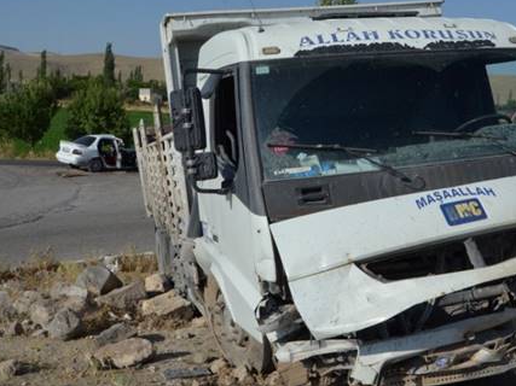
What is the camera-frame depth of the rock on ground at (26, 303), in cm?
777.3
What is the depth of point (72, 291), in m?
8.008
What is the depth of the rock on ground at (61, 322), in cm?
708.6
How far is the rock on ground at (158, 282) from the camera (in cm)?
873.4
